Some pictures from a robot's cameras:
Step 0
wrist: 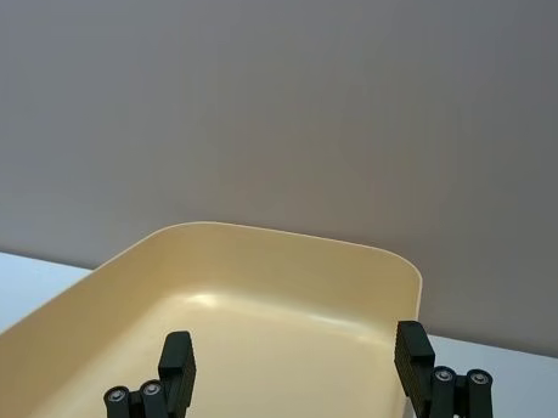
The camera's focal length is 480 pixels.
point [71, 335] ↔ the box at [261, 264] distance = 176 mm
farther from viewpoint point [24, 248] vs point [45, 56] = point [24, 248]
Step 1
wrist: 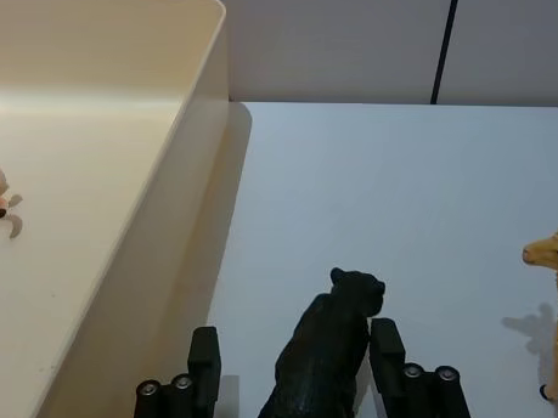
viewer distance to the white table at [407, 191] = 298 mm
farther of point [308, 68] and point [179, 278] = point [308, 68]
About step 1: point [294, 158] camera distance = 320 mm
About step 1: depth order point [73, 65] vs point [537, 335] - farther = point [73, 65]
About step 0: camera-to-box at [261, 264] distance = 454 mm
